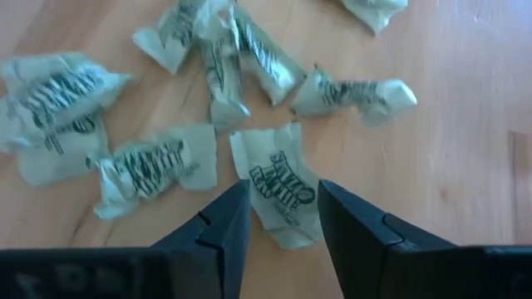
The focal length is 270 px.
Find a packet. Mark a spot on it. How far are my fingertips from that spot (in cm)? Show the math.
Where the fingertips would meet: pixel (291, 194), depth ~ 10.9 cm
Packet: pixel (270, 165), depth ~ 11.6 cm
Forward = object depth - fingertip depth = 11.6 - 10.9 = 0.7 cm
Right of the fingertips ~ -0.8 cm
Down from the fingertips ~ -1.1 cm
Straight-line distance = sqrt(forward**2 + right**2 + down**2) = sqrt(0.7**2 + (-0.8)**2 + (-1.1)**2) = 1.5 cm
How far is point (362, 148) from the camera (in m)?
0.130
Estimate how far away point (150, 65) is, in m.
0.130
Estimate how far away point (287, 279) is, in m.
0.106
